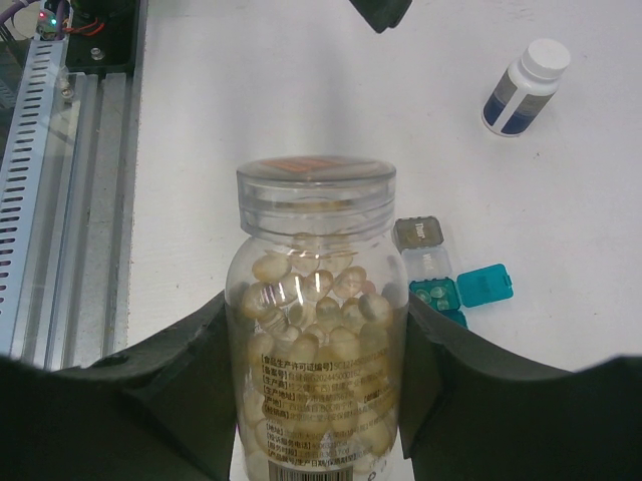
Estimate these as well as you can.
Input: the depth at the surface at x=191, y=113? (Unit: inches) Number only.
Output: 15.9
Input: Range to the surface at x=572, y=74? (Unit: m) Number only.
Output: 0.459
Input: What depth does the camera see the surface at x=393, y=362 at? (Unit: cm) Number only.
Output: 10.2
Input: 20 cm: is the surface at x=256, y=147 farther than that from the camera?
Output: yes
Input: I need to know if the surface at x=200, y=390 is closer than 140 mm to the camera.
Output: yes
